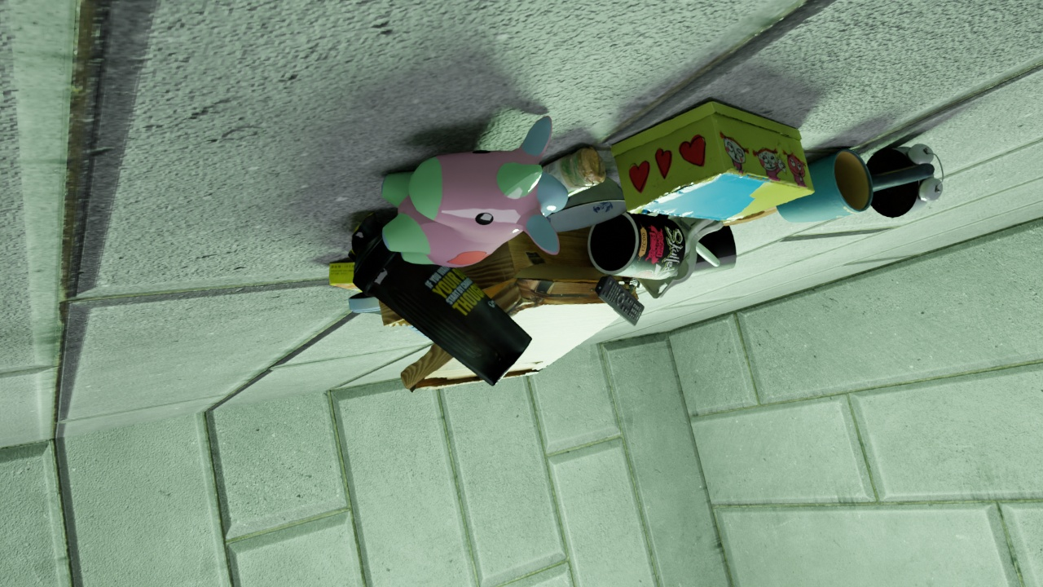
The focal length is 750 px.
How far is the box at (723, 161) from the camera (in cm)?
79.1
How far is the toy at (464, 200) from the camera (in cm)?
69.9
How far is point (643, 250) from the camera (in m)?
0.91
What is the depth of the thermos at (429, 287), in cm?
82.6
